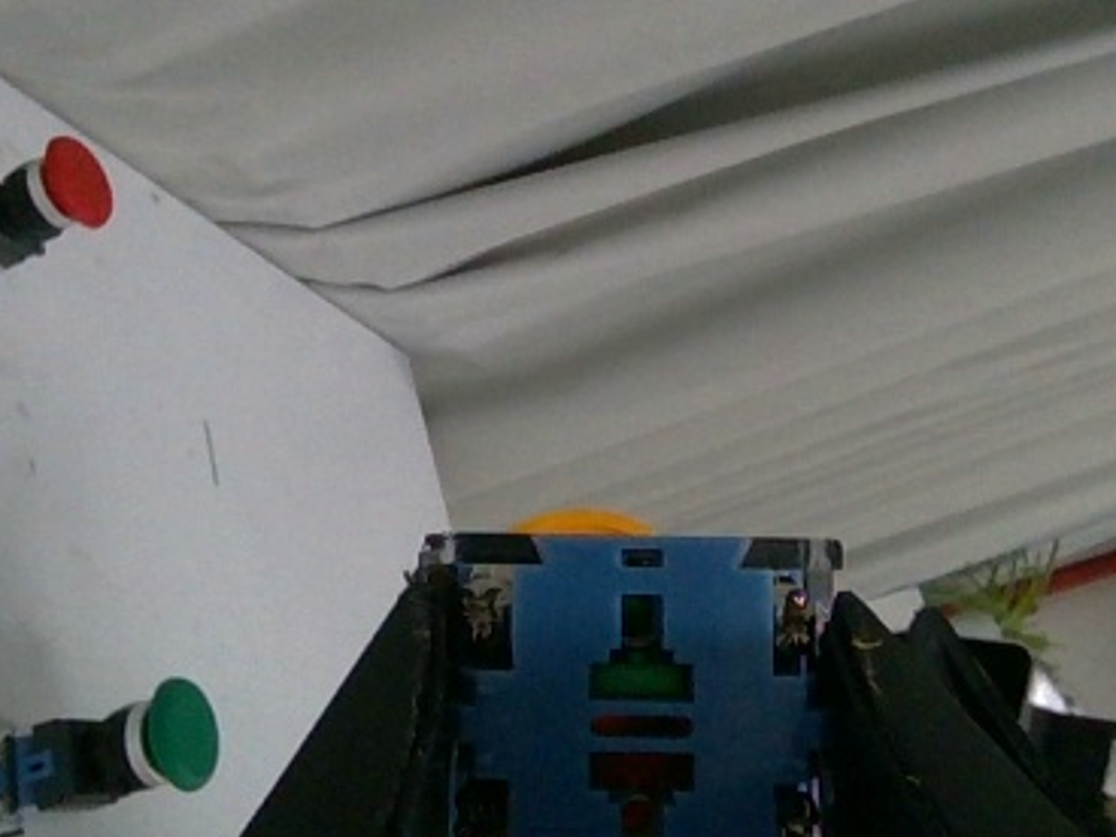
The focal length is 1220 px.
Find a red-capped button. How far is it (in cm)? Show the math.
Pixel: (77, 189)
Opposite edges: (51, 144), (103, 223)
Span in pixels = sqrt((103 - 51)^2 + (223 - 144)^2) = 95 px
Actual span: about 3.5 cm
Distance = focal length * actual span / span in pixels = 1220 * 3.5 / 95 = 44.9 cm
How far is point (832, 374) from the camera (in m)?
1.04
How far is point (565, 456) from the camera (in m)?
1.01
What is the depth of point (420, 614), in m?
0.09
